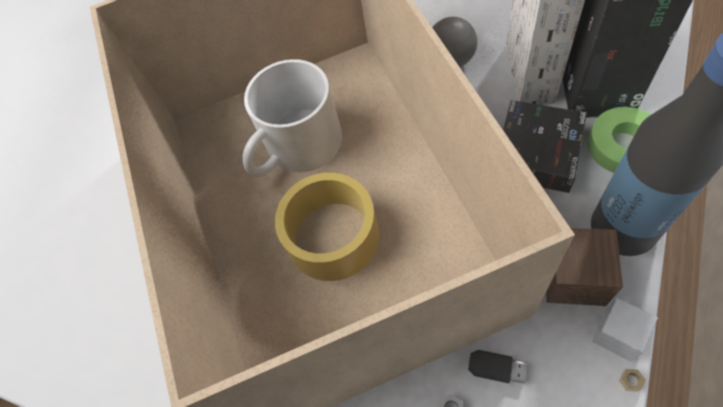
| spatial distance the ball at pixel column 457, row 38 to the plug at pixel column 496, row 367 | 0.338m. |
| spatial distance pixel column 62, row 316 to pixel column 278, row 49 | 0.361m. |
| spatial distance the block at pixel column 624, row 329 to pixel column 613, row 15 | 0.257m. |
| spatial distance pixel column 48, row 319 to pixel column 664, row 319 | 1.349m. |
| spatial distance pixel column 511, row 13 to pixel column 489, row 209 | 0.249m. |
| pixel column 62, row 316 range from camera | 0.536m. |
